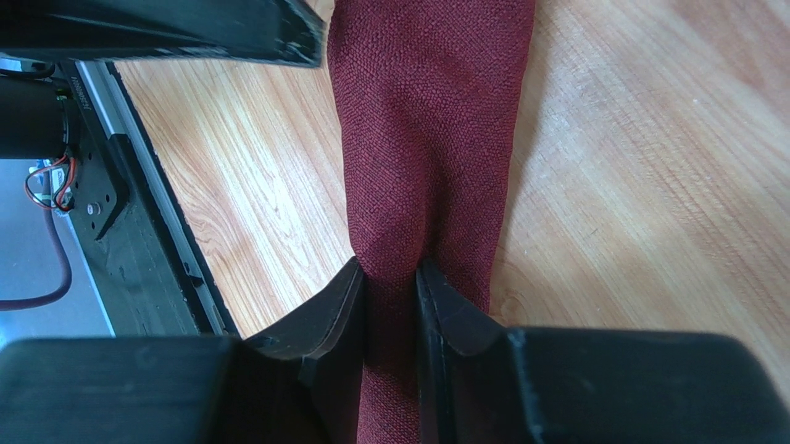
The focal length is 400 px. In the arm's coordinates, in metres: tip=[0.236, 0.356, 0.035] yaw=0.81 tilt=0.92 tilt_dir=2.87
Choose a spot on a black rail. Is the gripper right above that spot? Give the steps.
Black rail: pixel (139, 240)
Going straight down, the gripper lands at: (416, 256)
Error right in the picture ≈ -0.244 m
Error up in the picture ≈ -0.012 m, ignoring height (the point only appears above the landing spot because of the viewpoint)
Picture right, in the arm's axes = (cos(yaw), sin(yaw)) = (cos(0.81), sin(0.81)) = (0.689, 0.724)
Picture up, in the arm's axes = (-sin(yaw), cos(yaw)) = (-0.724, 0.689)
Move = error right * picture right + error up * picture up = -0.244 * (0.689, 0.724) + (-0.012) * (-0.724, 0.689) = (-0.159, -0.185) m
Target = tip + move = (0.236, 0.356) + (-0.159, -0.185) = (0.077, 0.171) m
Distance to move = sqrt((-0.159)^2 + (-0.185)^2) = 0.244 m
Lined up (within 0.02 m)? 0.244 >= 0.02, so no
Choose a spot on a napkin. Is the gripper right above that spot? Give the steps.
Napkin: pixel (426, 139)
Going straight down, the gripper lands at: (416, 256)
Error right in the picture ≈ 0.019 m
Error up in the picture ≈ 0.046 m
Picture right, in the arm's axes = (cos(yaw), sin(yaw)) = (cos(0.81), sin(0.81)) = (0.689, 0.724)
Picture up, in the arm's axes = (-sin(yaw), cos(yaw)) = (-0.724, 0.689)
Move = error right * picture right + error up * picture up = 0.019 * (0.689, 0.724) + 0.046 * (-0.724, 0.689) = (-0.020, 0.045) m
Target = tip + move = (0.236, 0.356) + (-0.020, 0.045) = (0.216, 0.401) m
Distance to move = sqrt((-0.020)^2 + 0.045^2) = 0.049 m
Lined up (within 0.02 m)? 0.049 >= 0.02, so no
